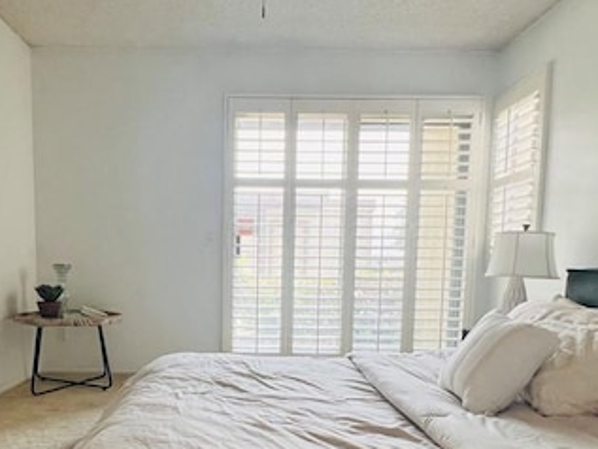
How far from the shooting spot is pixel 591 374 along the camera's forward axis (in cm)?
147

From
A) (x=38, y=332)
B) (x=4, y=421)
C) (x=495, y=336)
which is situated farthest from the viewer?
(x=38, y=332)

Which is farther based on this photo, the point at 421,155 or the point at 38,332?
the point at 421,155

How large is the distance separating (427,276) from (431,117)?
1.25 m

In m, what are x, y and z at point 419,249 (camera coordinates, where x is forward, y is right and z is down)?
(4.10, 0.96, 0.25)

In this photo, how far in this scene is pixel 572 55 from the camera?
334 centimetres

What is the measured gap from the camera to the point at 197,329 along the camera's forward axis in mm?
3908

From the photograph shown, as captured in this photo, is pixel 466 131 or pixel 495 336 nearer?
pixel 495 336

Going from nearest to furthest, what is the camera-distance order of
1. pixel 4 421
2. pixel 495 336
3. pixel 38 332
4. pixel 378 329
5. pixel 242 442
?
pixel 242 442 → pixel 495 336 → pixel 4 421 → pixel 38 332 → pixel 378 329

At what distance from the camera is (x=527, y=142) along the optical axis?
12.2 ft

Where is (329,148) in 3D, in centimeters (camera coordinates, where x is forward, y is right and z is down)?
(412, 22, -56)

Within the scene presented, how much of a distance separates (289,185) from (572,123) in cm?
191

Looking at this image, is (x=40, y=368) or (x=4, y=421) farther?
(x=40, y=368)

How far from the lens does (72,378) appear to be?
3.63m

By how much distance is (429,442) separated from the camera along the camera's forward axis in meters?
1.24

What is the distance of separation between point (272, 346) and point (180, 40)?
2.46 meters

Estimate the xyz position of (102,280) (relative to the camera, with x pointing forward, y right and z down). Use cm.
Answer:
(391, -163, 48)

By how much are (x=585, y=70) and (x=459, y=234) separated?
4.57ft

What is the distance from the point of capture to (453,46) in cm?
418

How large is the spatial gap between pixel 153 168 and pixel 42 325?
153 centimetres

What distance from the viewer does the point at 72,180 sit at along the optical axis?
3.96 meters

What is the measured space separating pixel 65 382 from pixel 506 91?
402 cm

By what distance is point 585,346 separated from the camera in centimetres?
155
